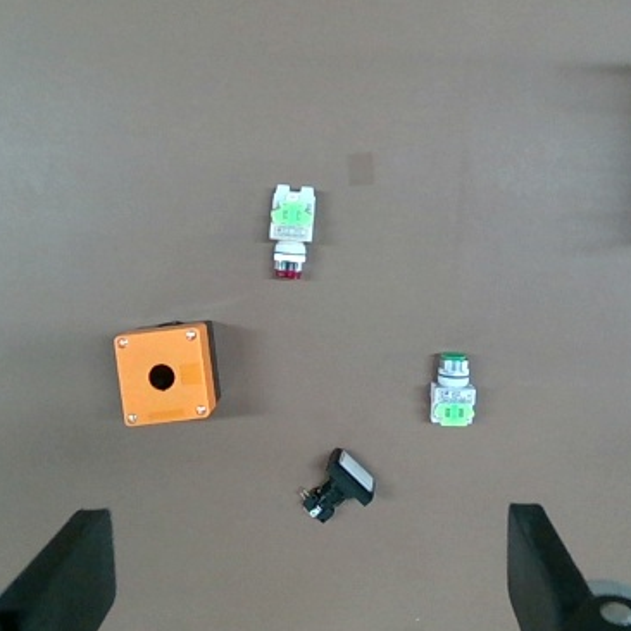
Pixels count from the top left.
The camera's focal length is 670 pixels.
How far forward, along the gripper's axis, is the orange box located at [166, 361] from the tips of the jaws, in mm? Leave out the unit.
390
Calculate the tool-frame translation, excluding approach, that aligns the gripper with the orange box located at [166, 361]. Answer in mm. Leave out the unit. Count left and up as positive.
150, -49
